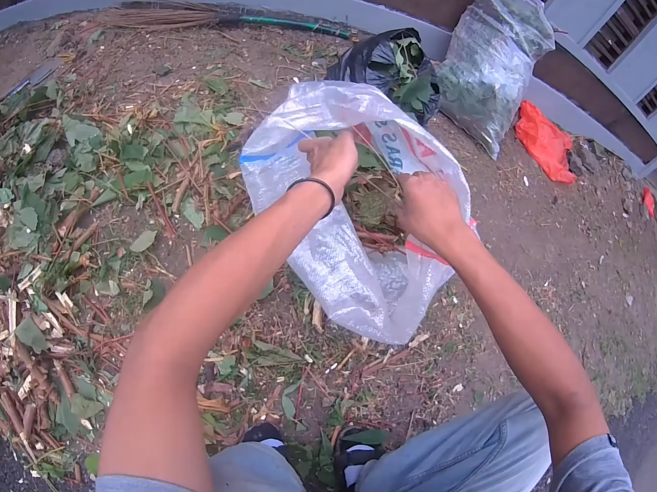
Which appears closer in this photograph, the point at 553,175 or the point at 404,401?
the point at 404,401

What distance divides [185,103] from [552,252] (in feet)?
5.113

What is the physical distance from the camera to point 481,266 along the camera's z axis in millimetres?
316

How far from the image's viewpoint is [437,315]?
0.818 metres

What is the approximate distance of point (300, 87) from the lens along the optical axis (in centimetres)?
51.5

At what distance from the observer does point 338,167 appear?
35.4 cm

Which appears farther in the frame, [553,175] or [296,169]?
[553,175]

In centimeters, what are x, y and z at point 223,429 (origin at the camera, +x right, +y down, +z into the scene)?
(-22.1, 37.6, 53.6)

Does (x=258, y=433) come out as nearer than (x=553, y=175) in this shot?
Yes

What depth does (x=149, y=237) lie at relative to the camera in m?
0.628

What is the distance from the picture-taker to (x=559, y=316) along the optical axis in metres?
0.990

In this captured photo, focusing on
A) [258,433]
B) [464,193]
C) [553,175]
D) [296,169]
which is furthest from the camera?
[553,175]

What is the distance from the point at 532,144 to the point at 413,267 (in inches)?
60.01

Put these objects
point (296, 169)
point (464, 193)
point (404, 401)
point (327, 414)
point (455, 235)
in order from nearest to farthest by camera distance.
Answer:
1. point (455, 235)
2. point (464, 193)
3. point (296, 169)
4. point (327, 414)
5. point (404, 401)

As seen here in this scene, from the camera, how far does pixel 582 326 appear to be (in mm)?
1013

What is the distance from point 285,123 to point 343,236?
0.201 meters

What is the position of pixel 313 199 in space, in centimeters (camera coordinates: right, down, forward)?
(-1.6, -5.0, 33.3)

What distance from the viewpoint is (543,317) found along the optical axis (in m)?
0.270

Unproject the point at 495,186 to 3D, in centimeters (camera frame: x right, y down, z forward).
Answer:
(69.9, -24.9, 116.3)

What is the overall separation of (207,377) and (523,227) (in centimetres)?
123.6

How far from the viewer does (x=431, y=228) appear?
355 mm

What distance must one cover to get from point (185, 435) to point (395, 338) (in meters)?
0.312

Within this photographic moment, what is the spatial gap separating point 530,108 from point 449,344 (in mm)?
1522
